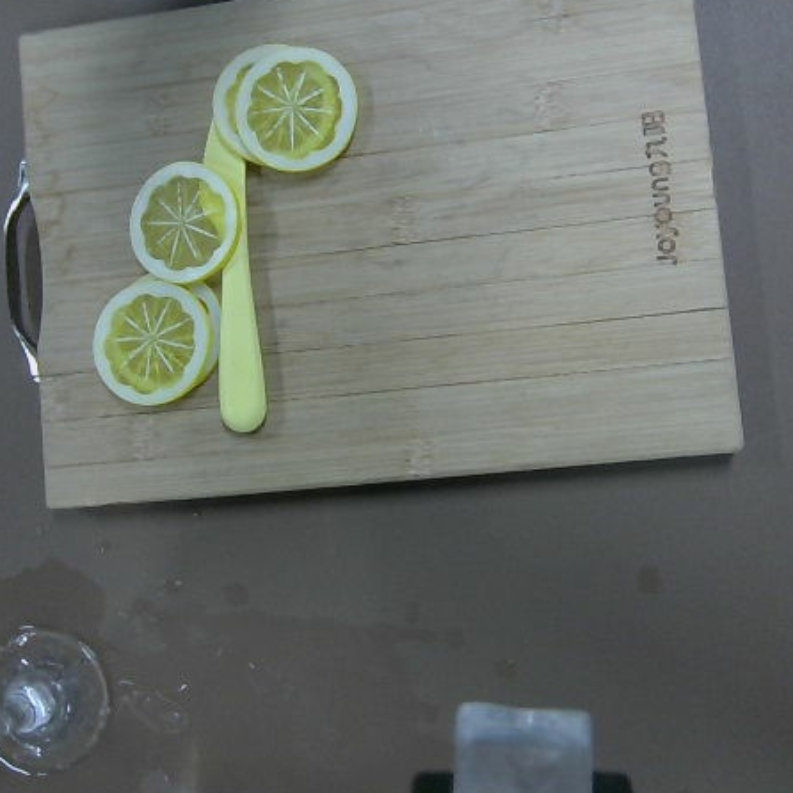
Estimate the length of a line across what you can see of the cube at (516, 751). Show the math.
Real size: about 2.5 cm
Endpoints: (456, 751), (592, 751)
Apparent size = 592 - 456 = 136 px
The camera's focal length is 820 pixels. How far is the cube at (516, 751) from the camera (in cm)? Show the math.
Depth = focal length * real size / apparent size = 820 * 2.5 / 136 = 15.1 cm
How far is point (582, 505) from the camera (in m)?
0.383
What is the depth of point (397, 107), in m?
0.388
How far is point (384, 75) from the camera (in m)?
0.389
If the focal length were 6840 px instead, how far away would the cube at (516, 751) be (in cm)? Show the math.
Depth = focal length * real size / apparent size = 6840 * 2.5 / 136 = 125.7 cm
